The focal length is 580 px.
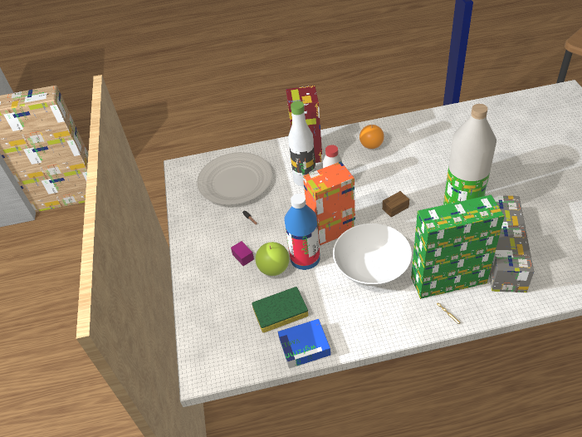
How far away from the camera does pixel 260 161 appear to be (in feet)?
5.057

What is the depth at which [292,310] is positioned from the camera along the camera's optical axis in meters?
1.205

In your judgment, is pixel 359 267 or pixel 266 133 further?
pixel 266 133

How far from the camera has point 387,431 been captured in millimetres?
1783

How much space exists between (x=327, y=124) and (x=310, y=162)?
4.700ft

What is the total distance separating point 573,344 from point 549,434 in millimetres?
341

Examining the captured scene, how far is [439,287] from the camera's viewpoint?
120.5cm

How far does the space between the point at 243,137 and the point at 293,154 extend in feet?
4.714

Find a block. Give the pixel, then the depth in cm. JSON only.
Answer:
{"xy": [395, 203], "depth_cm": 137.3}

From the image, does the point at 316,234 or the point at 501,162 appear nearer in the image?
the point at 316,234

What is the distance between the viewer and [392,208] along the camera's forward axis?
53.77 inches

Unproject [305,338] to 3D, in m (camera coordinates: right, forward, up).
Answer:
(0.030, 1.152, -0.237)

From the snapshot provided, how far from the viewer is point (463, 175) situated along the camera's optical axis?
1.223 metres

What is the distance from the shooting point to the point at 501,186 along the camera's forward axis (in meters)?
1.421

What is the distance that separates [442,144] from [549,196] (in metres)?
0.304

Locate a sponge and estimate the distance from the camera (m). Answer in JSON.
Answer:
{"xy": [280, 309], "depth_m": 1.209}

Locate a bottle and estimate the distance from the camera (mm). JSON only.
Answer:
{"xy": [470, 158], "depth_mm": 1183}

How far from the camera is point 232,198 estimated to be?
1.467 meters

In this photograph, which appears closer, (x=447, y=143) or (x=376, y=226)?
(x=376, y=226)

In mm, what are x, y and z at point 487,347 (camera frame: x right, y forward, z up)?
(660, 1941, -433)
